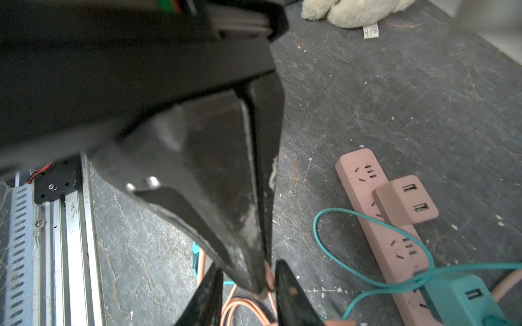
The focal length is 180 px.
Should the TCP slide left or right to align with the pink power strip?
Right
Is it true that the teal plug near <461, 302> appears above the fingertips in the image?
No
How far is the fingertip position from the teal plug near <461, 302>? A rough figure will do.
182mm
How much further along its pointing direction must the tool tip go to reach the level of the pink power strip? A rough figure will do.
73mm
